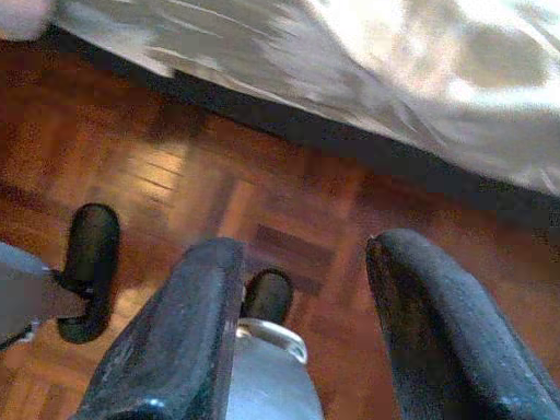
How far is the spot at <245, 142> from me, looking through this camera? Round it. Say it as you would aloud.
sixty-seven centimetres

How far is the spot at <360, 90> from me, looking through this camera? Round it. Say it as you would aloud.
thirty-five centimetres

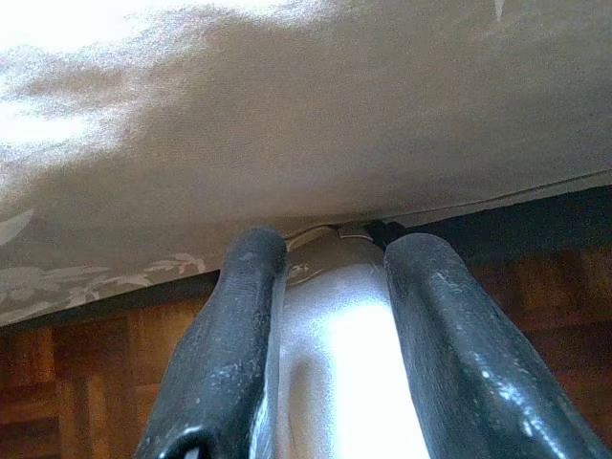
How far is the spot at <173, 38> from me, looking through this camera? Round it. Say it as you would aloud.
ten centimetres

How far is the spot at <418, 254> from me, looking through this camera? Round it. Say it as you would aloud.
eight centimetres

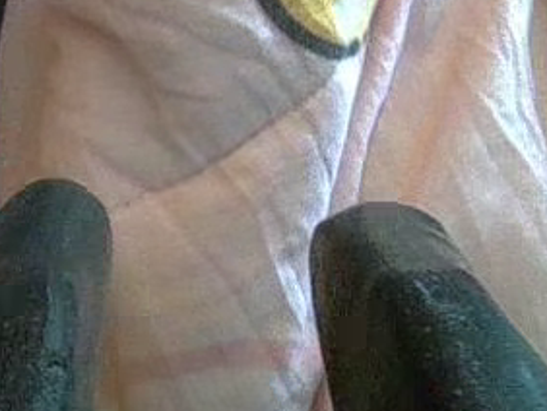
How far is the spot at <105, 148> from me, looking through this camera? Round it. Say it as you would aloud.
nineteen centimetres

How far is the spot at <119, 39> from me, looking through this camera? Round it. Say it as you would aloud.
seventeen centimetres

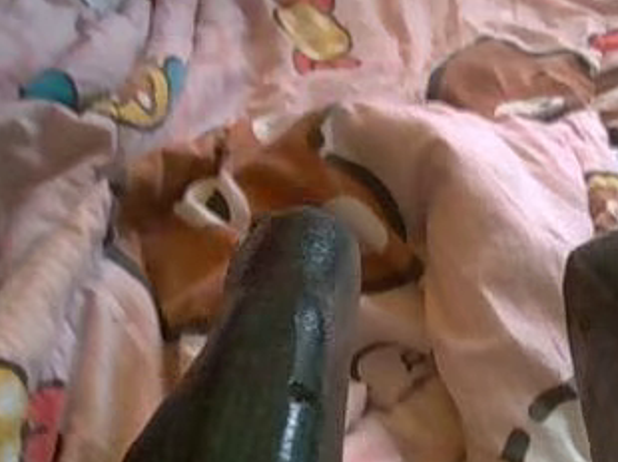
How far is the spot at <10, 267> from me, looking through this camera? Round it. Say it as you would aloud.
forty centimetres

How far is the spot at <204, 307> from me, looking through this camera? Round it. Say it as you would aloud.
thirty-nine centimetres

